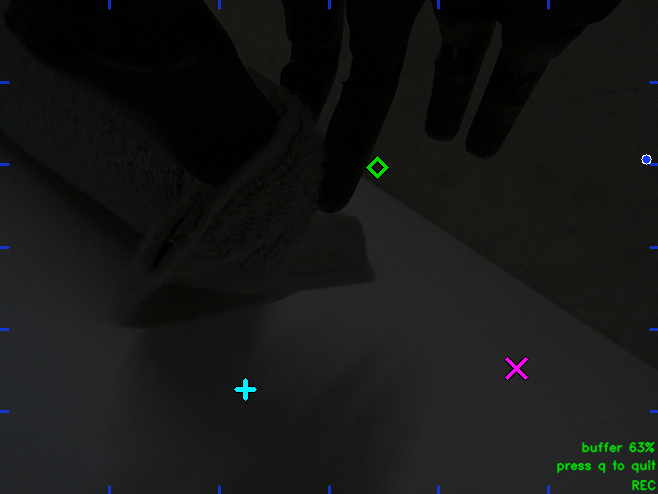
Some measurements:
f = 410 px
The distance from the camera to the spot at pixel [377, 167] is 726 mm.
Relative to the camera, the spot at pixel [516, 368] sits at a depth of 435 mm.
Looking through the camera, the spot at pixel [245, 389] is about 276 mm away.
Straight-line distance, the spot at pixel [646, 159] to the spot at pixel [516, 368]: 345 mm.
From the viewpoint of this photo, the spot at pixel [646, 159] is 532 mm away.
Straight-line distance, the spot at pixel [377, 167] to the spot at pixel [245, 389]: 529 mm.
